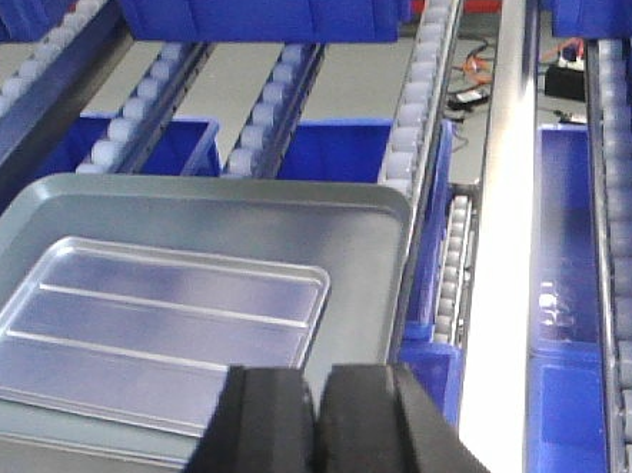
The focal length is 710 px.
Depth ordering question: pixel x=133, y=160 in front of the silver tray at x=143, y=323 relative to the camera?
no
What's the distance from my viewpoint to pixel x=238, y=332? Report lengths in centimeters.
around 47.0 cm
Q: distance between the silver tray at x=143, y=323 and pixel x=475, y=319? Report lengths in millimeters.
around 222 mm
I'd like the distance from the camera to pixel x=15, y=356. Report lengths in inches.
around 18.8 in
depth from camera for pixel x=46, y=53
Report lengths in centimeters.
around 75.2 cm
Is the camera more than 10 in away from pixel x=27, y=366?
yes
